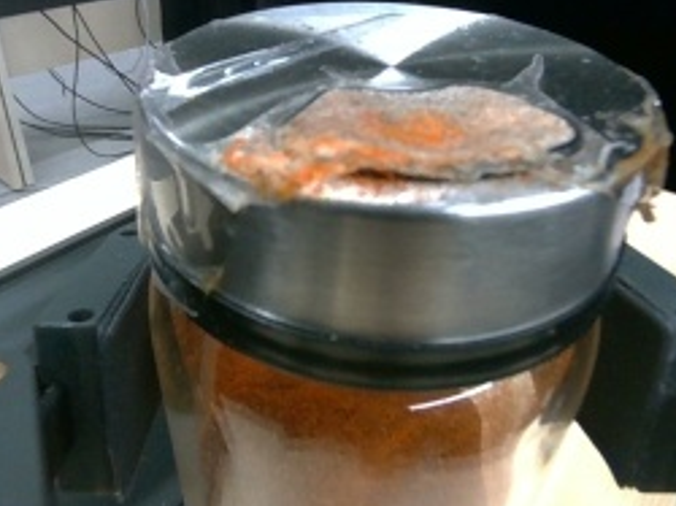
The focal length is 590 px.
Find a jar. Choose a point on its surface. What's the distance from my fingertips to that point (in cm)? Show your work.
Where the fingertips would meet: at (355, 250), depth ≈ 11.4 cm
Jar: at (404, 152), depth ≈ 6.8 cm
Forward = object depth − fingertip depth = 6.8 − 11.4 = -4.6 cm
Right of the fingertips ≈ 0.2 cm
Down from the fingertips ≈ -1.4 cm
Total distance = √(forward² + right² + down²) = √((-4.6)² + 0.2² + (-1.4)²) = 4.8 cm
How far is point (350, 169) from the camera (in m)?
0.06
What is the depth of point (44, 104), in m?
2.10
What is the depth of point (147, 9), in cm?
173.0
